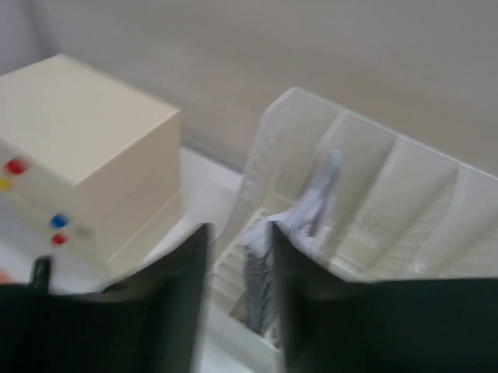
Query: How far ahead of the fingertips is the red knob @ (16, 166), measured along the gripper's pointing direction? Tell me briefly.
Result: Estimated 16.9 centimetres.
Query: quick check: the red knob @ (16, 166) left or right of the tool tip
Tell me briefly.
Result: Should be left.
